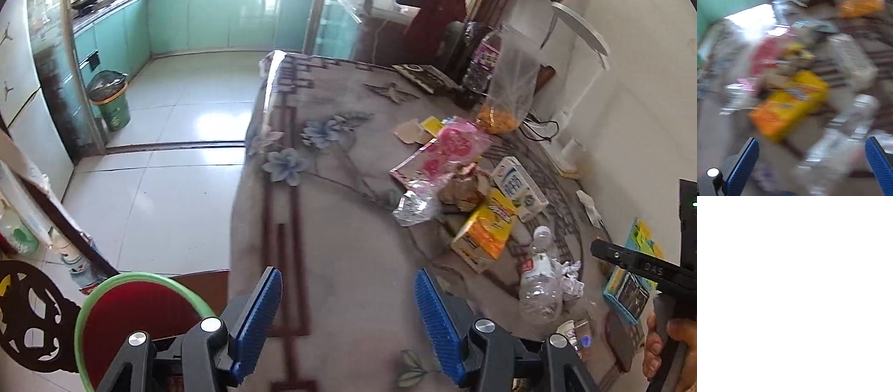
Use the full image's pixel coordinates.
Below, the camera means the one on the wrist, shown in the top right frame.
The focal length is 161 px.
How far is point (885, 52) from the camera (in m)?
0.341
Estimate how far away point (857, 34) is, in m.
0.386
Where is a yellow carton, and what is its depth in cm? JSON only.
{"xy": [788, 105], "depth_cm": 25.9}
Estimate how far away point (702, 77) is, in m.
0.392
